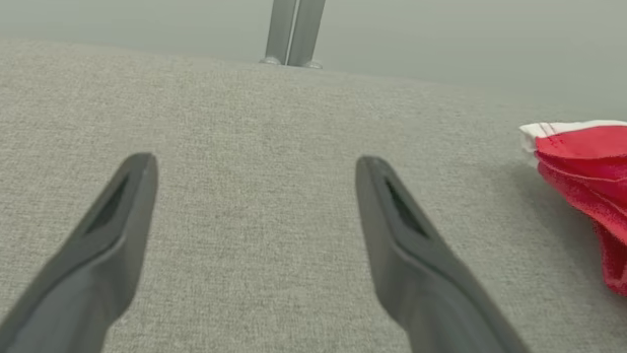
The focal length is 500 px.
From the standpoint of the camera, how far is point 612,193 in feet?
0.86

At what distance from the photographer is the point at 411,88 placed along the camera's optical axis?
0.44 meters

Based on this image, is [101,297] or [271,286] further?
[271,286]

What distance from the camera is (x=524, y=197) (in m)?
0.33

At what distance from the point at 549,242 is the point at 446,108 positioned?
15.3 centimetres

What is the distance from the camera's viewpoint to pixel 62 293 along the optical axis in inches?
2.65

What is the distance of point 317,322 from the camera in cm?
22.0

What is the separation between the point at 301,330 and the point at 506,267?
0.390ft

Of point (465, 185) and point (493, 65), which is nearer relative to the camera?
point (465, 185)

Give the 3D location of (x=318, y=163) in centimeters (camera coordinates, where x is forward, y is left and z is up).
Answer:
(30.9, -0.3, 0.9)

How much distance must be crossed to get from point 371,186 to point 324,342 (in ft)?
0.44

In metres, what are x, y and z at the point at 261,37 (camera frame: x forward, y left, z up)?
(0.726, 0.077, 0.211)

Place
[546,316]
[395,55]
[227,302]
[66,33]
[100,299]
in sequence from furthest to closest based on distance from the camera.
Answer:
[395,55]
[66,33]
[546,316]
[227,302]
[100,299]

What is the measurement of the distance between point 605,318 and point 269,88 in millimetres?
255

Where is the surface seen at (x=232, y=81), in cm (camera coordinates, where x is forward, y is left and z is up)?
(38.6, 6.3, 7.6)

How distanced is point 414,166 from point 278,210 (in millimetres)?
103

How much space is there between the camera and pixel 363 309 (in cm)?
23.1

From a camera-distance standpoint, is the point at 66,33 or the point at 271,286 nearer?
the point at 271,286

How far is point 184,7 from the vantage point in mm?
683

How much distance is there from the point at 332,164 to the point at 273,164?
37 mm

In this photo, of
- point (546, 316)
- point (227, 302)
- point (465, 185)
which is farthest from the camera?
point (465, 185)

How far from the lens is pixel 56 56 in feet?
1.22

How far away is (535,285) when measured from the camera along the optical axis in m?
0.27
